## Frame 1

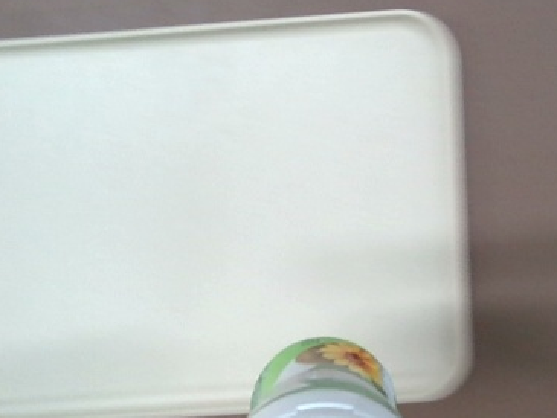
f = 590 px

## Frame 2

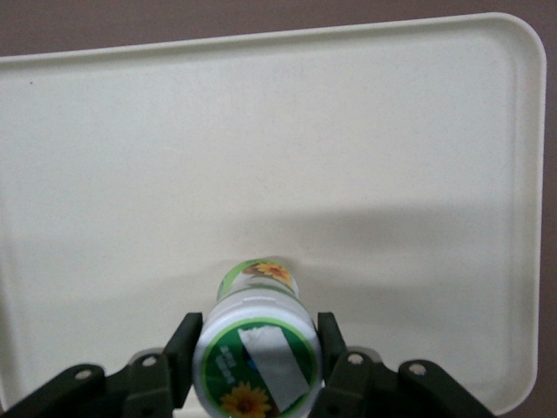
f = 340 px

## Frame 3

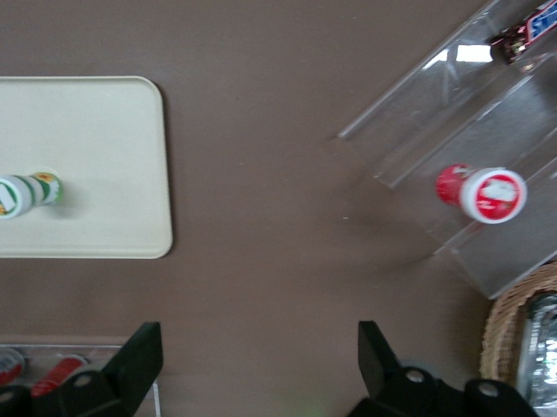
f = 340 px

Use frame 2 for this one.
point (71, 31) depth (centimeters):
21.9
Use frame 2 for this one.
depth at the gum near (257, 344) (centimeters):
13.1
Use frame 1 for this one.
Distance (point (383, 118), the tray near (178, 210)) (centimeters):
15.5
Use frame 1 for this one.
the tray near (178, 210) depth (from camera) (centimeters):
42.1
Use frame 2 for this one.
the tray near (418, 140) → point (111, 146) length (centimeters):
20.6
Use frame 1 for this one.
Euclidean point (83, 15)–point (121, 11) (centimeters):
2.5
